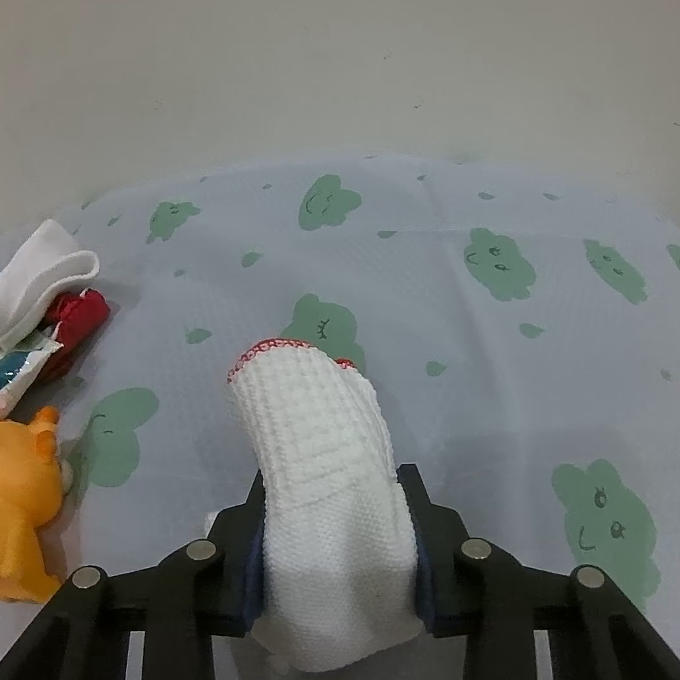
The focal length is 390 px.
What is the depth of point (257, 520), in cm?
8.7
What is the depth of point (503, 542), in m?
0.103
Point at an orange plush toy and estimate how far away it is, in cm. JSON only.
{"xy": [20, 504], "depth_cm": 9.1}
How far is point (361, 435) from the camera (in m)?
0.098
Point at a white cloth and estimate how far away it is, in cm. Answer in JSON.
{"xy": [338, 538], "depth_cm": 8.1}
